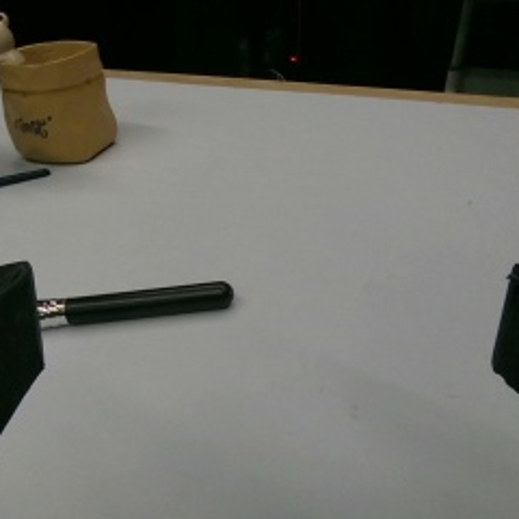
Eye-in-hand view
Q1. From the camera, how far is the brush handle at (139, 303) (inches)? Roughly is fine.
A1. about 8 in

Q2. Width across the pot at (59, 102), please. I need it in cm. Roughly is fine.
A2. about 8 cm

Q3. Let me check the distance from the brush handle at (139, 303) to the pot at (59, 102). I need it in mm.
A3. about 203 mm

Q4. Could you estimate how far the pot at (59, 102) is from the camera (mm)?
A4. about 336 mm

